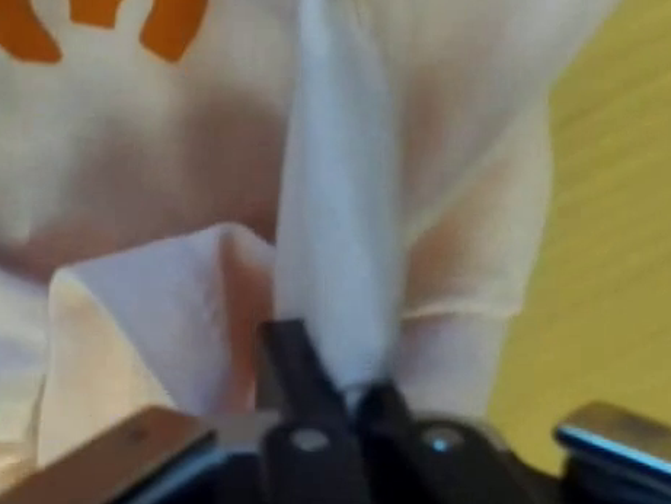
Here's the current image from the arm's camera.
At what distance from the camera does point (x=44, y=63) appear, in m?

Around 0.187 metres.

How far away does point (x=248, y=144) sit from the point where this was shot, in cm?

Around 20.5 centimetres.

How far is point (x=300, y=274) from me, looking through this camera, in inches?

Around 6.7 inches.

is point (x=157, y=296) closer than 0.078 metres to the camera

Nope.

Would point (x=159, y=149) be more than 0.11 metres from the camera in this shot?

Yep.

